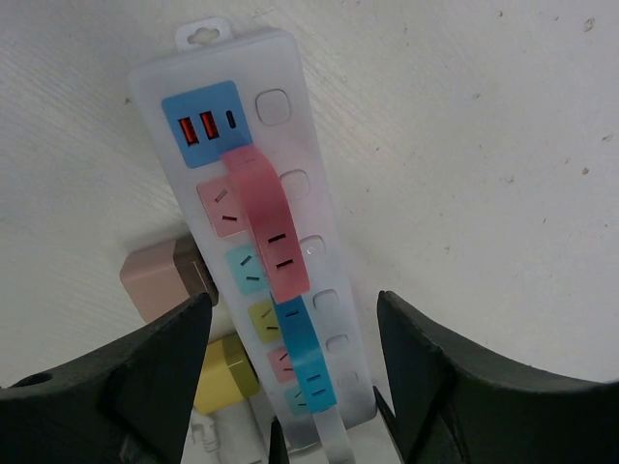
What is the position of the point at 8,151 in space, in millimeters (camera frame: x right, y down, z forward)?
(-153, -42, 185)

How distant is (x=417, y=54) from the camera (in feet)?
0.710

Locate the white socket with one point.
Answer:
(296, 185)

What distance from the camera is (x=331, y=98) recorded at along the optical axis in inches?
8.46

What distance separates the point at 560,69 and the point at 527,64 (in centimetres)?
2.7

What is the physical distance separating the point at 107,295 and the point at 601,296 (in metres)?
0.443

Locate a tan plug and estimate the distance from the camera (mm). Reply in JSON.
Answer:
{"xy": [160, 280], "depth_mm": 207}

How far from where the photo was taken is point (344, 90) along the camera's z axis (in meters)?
0.215

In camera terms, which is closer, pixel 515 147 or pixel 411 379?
pixel 411 379

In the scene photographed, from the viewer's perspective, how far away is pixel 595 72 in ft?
0.833

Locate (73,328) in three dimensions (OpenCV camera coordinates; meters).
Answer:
(-0.155, 0.059, 0.238)

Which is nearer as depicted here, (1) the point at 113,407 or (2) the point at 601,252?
(1) the point at 113,407

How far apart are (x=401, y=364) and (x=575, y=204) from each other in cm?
27.6

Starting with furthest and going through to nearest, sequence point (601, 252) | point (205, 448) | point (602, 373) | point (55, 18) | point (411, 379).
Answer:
point (602, 373), point (601, 252), point (205, 448), point (55, 18), point (411, 379)

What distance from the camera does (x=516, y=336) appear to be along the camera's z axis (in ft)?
1.216

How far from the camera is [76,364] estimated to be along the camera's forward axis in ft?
0.271

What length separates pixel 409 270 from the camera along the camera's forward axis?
0.291 m

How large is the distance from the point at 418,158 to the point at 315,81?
0.086 meters

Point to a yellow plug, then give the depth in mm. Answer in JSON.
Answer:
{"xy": [227, 372], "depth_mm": 249}

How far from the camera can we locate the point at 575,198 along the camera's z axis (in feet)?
0.997
